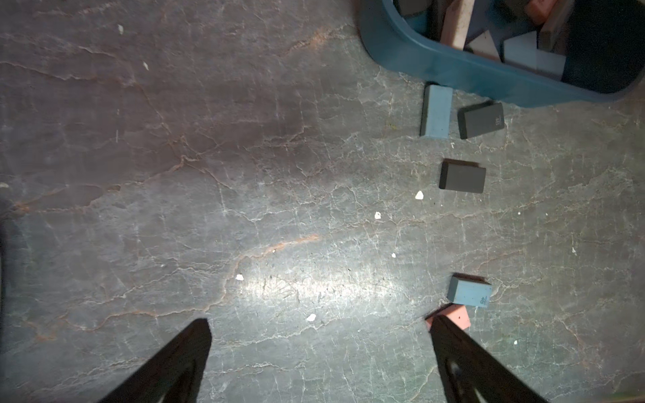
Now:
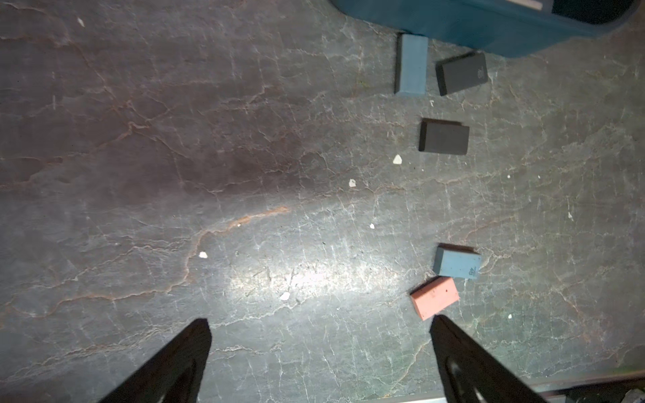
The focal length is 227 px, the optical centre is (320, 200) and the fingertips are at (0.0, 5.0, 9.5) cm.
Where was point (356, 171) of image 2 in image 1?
[382, 204]
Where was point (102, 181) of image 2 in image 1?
[154, 207]
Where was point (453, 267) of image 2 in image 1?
[467, 296]
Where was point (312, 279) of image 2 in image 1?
[337, 302]
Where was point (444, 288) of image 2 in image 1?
[457, 315]
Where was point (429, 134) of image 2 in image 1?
[449, 174]
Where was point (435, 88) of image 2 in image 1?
[456, 131]
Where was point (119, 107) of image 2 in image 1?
[173, 142]
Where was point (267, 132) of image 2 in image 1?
[304, 167]
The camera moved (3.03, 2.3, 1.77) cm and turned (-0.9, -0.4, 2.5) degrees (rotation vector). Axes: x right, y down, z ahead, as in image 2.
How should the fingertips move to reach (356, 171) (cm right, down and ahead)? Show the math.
Same point in image 1: (382, 204)
Lens distortion: small
Corrected for the turn = (382, 204) rotated by (0.9, 0.4, -2.5) degrees = (384, 198)
Disparity in x = 384 - 356 = 28 px
Pixels from centre = 384 - 320 = 64 px
Depth = (focal length * move right - pixels from centre * move ahead) / disparity = (227 * 3.03 - 64 * 1.77) / 28 = (687.81 - 113.28) / 28 = 574.53 / 28 = 20.5 cm
Right of the camera = (x - centre x) * depth / focal length = (356 - 320) * 20.5 / 227 = 3.3 cm
Down from the camera = (y - centre y) * depth / focal length = (171 - 200) * 20.5 / 227 = -2.6 cm
Offset = (right, down, depth) - fingertips = (3.3, -2.6, 20.5) - (0.0, 5.0, 9.5) = (3.3, -7.6, 11.0) cm
Would closing now pinch that exact spot? no
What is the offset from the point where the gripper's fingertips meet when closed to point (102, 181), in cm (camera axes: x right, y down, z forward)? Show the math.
Same point in image 1: (154, 207)
Lens distortion: small
Corrected for the turn = (154, 207) rotated by (0.9, 0.4, -2.5) degrees = (157, 211)
Disparity in x = 157 - 102 = 55 px
Pixels from centre = 157 - 320 = -163 px
Depth = (focal length * move right - pixels from centre * move ahead) / disparity = (227 * 3.03 - (-163) * 1.77) / 55 = (687.81 - (-288.51)) / 55 = 976.32 / 55 = 17.8 cm
Right of the camera = (x - centre x) * depth / focal length = (102 - 320) * 17.8 / 227 = -17.1 cm
Down from the camera = (y - centre y) * depth / focal length = (181 - 200) * 17.8 / 227 = -1.5 cm
Offset = (right, down, depth) - fingertips = (-17.1, -1.5, 17.8) - (0.0, 5.0, 9.5) = (-17.1, -6.5, 8.3) cm
Would closing now pinch that exact spot? no
